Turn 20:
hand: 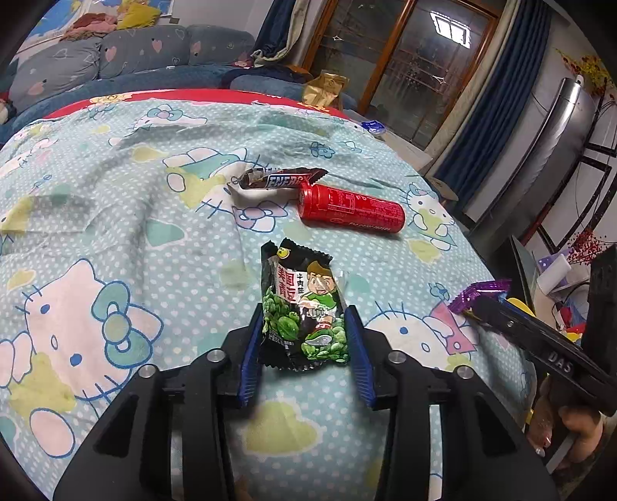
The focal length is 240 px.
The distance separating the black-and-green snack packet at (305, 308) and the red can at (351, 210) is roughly 9.6 centimetres.
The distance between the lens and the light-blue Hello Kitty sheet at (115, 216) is 11.3 centimetres.
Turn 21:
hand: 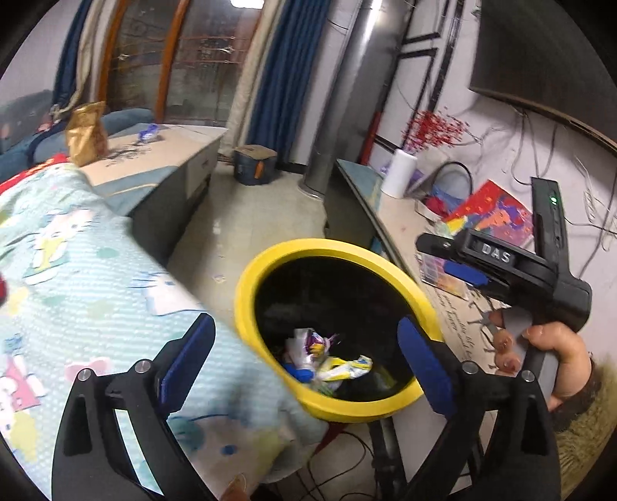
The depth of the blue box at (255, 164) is 155.3 centimetres.
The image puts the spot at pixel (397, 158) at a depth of 83.6 centimetres.
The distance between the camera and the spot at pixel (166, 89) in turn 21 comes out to 153.6 centimetres.
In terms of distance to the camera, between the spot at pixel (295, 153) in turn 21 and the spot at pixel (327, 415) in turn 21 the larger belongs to the spot at pixel (295, 153) in turn 21.
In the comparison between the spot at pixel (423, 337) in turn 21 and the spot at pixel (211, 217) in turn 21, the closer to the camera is the spot at pixel (423, 337) in turn 21.
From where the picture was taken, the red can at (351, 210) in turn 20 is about 18.2 centimetres away.
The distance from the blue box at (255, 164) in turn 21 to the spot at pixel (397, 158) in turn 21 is 104.8 centimetres.
